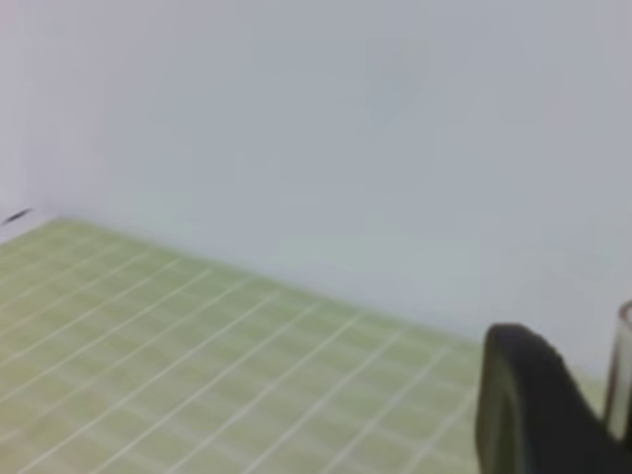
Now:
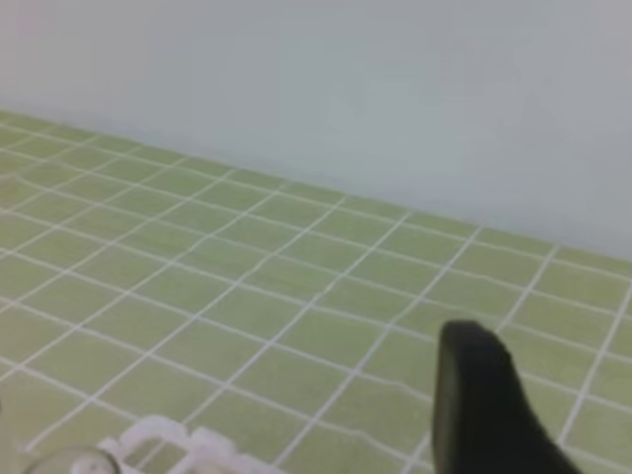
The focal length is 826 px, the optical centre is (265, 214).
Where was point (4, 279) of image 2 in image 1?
[199, 417]
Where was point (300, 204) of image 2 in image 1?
[416, 350]
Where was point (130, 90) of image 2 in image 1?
[275, 244]
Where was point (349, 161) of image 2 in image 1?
[456, 314]
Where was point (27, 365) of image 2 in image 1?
out of view
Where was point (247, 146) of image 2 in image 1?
[371, 295]
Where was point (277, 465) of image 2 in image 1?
out of view
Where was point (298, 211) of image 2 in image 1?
[416, 357]
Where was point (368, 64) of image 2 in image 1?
[470, 244]
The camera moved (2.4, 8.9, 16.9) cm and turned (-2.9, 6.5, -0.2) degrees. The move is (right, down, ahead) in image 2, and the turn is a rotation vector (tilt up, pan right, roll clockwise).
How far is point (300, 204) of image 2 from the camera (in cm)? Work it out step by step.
Same point in image 1: (416, 350)
Lens distortion: small
Without the rotation = (416, 350) rotated by (2.9, -6.5, 0.2) degrees = (320, 306)
Disparity in y = 306 − 204 = 102 px
Pixels from centre = 306 − 214 = 92 px
Depth = (focal length × move down − pixels from centre × move ahead) ÷ disparity = (826 × 8.9 − 92 × 16.9) ÷ 102 = (7351.4 − 1554.8) ÷ 102 = 5796.6 ÷ 102 = 56.8 cm
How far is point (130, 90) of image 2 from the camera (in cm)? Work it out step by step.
Same point in image 1: (275, 244)
Lens distortion: small
Without the rotation = (275, 244) rotated by (2.9, -6.5, 0.2) degrees = (181, 202)
Disparity in y = 202 − 90 = 112 px
Pixels from centre = 202 − 214 = -12 px
Depth = (focal length × move down − pixels from centre × move ahead) ÷ disparity = (826 × 8.9 − (-12) × 16.9) ÷ 112 = (7351.4 − (-202.8)) ÷ 112 = 7554.2 ÷ 112 = 67.4 cm
